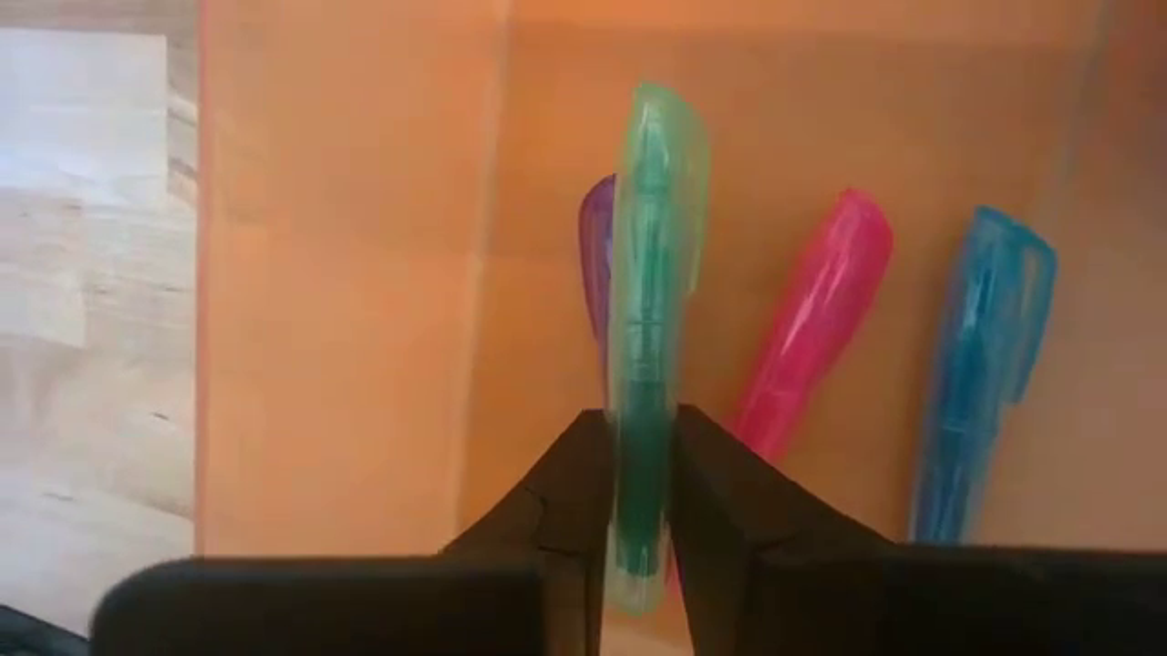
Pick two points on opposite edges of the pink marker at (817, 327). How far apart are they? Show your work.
Real size ~ 1.4 cm
Endpoints: (779, 308), (847, 342)
Size in pixels = sqrt((847 - 779)**2 + (342 - 308)**2) = 76 px
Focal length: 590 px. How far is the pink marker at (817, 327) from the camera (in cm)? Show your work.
Distance from the camera = focal length * real size / size in pixels = 590 * 1.4 / 76 = 10.9 cm
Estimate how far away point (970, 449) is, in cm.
10.6
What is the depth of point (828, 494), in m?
0.121
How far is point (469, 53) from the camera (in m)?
0.132
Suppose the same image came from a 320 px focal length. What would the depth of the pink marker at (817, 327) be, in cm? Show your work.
Distance from the camera = focal length * real size / size in pixels = 320 * 1.4 / 76 = 5.9 cm
